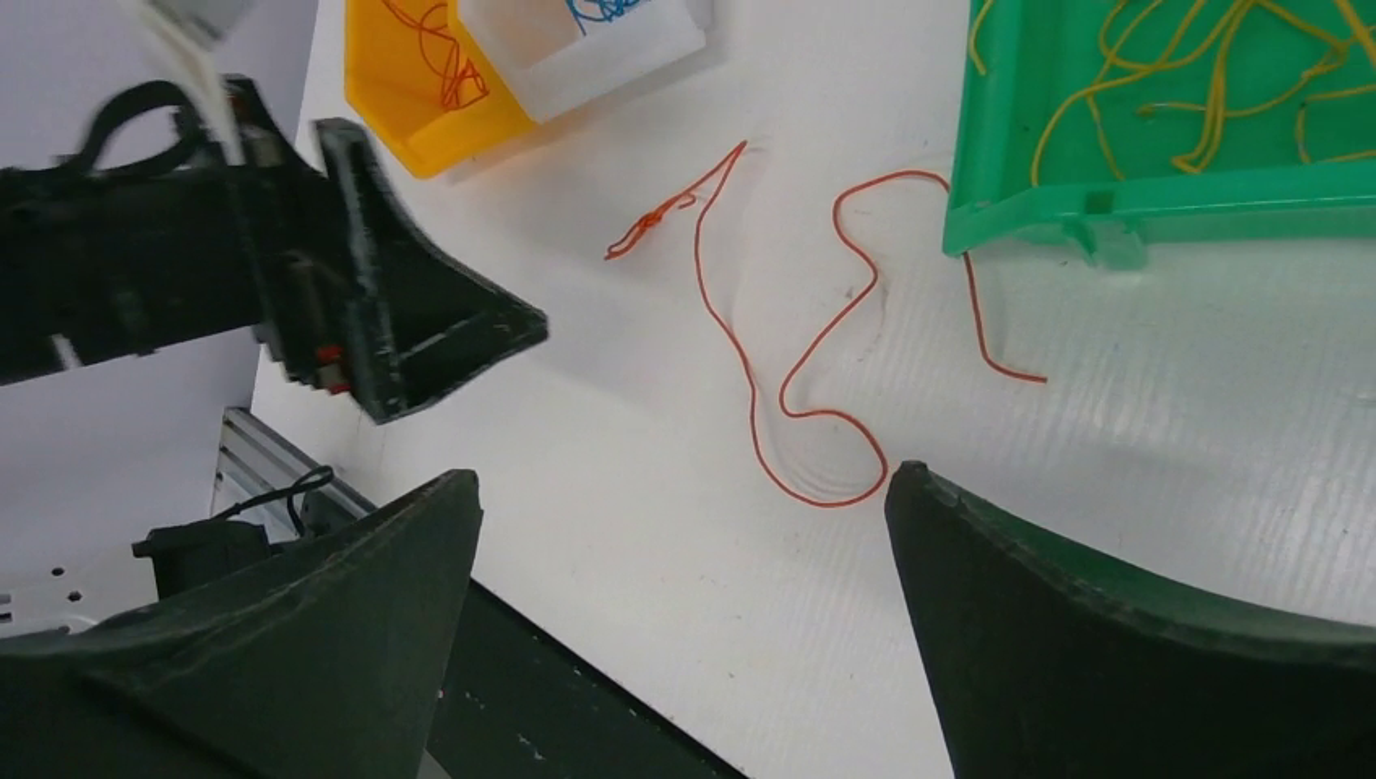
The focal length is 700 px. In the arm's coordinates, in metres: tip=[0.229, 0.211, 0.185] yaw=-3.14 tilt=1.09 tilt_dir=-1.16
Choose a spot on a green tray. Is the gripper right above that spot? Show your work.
Green tray: pixel (1263, 195)
Spot straight below the gripper: (942, 462)
Offset right in the image ≈ 0.102 m
Offset up in the image ≈ 0.066 m
Image right, in the arm's axes = (cos(yaw), sin(yaw)) = (cos(-3.14), sin(-3.14)) = (-1.000, -0.002)
Image up, in the arm's axes = (-sin(yaw), cos(yaw)) = (0.002, -1.000)
Move = offset right × image right + offset up × image up = 0.102 × (-1.000, -0.002) + 0.066 × (0.002, -1.000) = (-0.102, -0.066) m
Target = tip + move = (0.229, 0.211) + (-0.102, -0.066) = (0.127, 0.145) m
Length of the move = √((-0.102)² + (-0.066)²) = 0.121 m
Lined up (within 0.02 m)? 0.121 ≥ 0.02, so no
